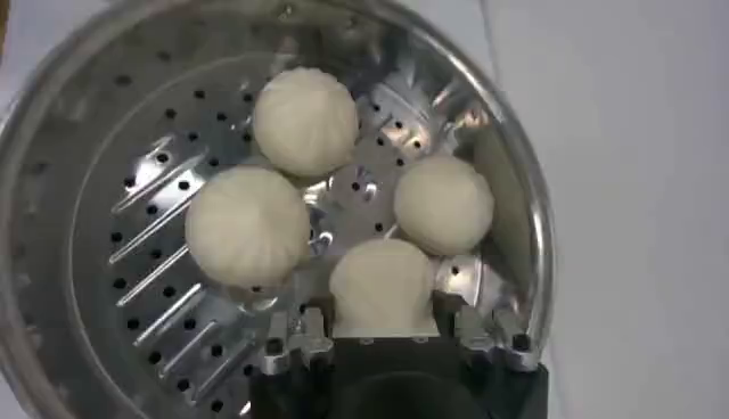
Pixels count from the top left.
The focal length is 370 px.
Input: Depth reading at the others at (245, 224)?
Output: Looks like 8.2 inches.
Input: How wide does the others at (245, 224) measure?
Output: It's about 2.8 inches across.
